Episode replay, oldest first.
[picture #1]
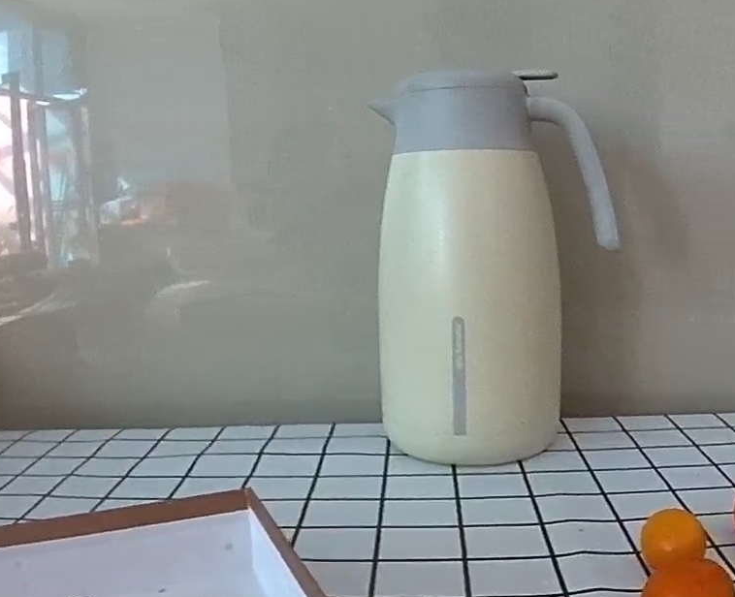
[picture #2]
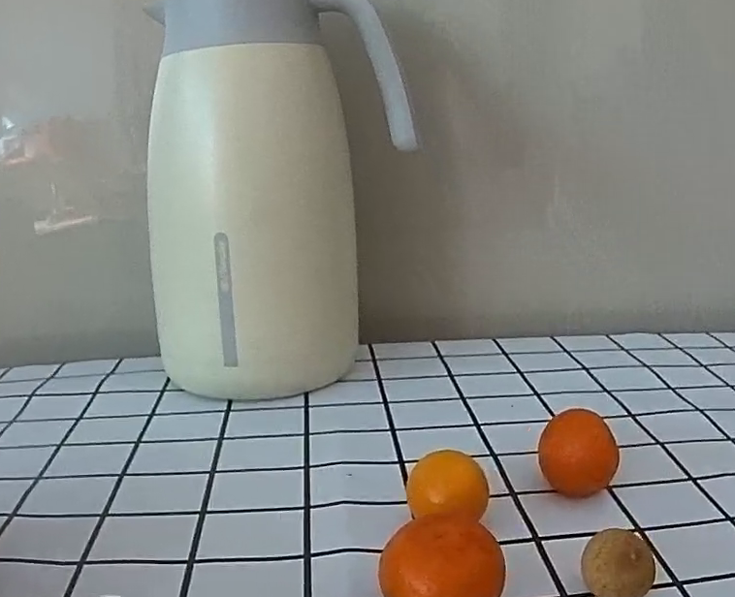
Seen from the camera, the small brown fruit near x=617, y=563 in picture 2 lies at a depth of 225 millimetres.
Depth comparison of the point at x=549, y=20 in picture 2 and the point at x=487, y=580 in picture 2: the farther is the point at x=549, y=20 in picture 2.
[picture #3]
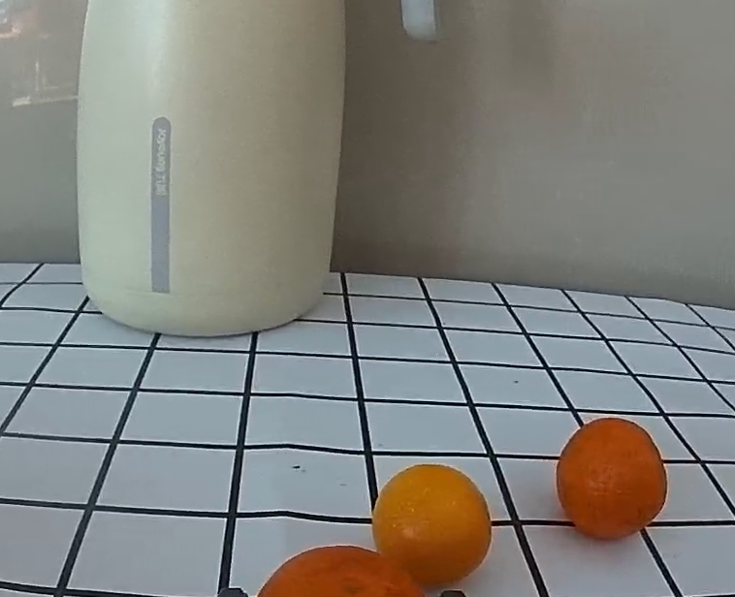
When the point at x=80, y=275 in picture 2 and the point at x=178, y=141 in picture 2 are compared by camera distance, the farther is the point at x=80, y=275 in picture 2.
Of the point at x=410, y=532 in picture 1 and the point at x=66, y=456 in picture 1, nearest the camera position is the point at x=410, y=532 in picture 1.
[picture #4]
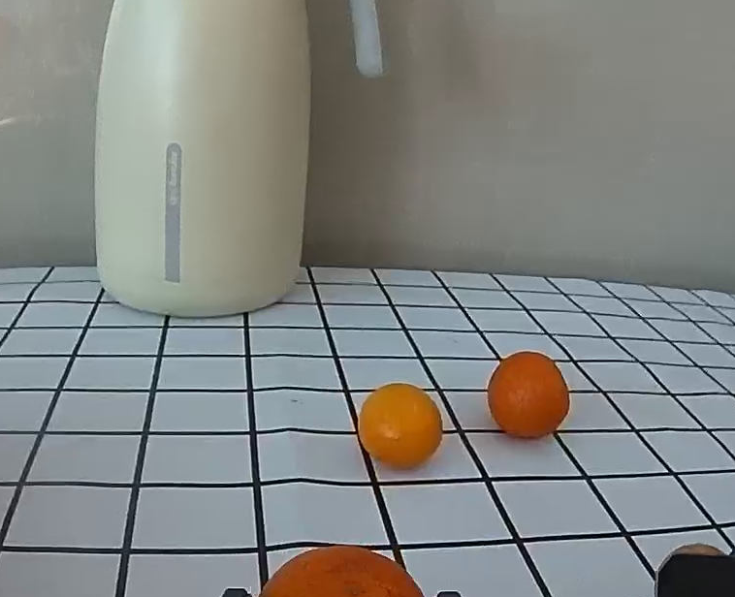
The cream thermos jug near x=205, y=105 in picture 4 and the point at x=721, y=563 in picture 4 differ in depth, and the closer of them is the point at x=721, y=563 in picture 4.
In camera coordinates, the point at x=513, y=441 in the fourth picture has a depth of 317 millimetres.
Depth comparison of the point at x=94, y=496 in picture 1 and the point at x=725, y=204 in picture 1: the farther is the point at x=725, y=204 in picture 1.
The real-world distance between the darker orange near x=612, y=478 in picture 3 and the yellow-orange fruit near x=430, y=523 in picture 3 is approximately 64 millimetres.
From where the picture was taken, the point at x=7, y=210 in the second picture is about 525 millimetres away.
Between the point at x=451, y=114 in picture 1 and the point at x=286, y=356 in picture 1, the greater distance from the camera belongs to the point at x=286, y=356 in picture 1.
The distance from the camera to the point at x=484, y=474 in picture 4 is 288 millimetres.
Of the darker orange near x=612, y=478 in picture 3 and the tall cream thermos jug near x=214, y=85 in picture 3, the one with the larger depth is the tall cream thermos jug.
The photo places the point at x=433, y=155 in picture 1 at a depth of 470 millimetres.
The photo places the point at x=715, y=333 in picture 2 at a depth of 582 millimetres.
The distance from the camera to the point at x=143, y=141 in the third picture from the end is 524 millimetres.
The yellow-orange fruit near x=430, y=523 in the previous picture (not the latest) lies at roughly 185 millimetres from the camera.
